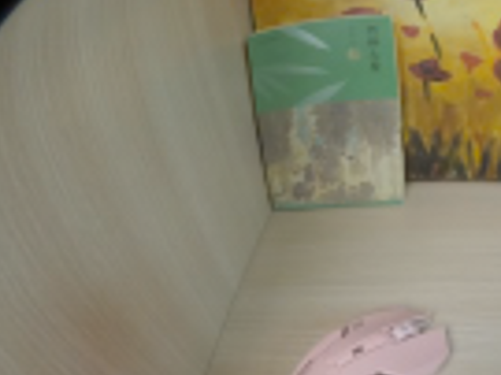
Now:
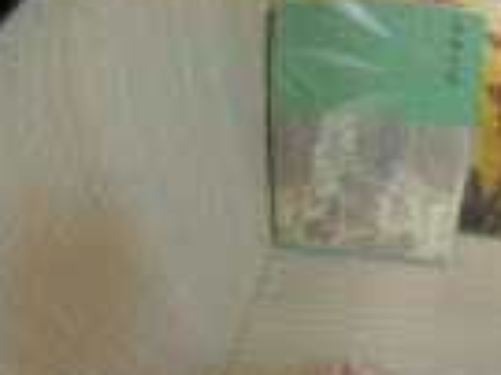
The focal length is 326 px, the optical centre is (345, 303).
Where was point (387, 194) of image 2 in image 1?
[346, 156]
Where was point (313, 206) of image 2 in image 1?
[294, 174]
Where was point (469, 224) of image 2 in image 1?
[419, 173]
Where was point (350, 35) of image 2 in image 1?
[301, 51]
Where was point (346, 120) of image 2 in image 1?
[308, 110]
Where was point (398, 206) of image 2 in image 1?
[355, 163]
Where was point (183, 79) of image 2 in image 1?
[196, 94]
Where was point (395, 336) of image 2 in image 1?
[359, 249]
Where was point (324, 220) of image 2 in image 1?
[304, 183]
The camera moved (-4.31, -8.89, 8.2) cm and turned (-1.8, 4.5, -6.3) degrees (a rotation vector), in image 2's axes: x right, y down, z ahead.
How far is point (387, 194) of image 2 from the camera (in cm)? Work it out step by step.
Same point in image 1: (346, 156)
Lens distortion: too large to triangulate
Depth ≈ 26.0 cm
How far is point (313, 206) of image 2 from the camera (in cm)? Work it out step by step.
Same point in image 1: (294, 174)
Lens distortion: too large to triangulate
Depth ≈ 27.6 cm
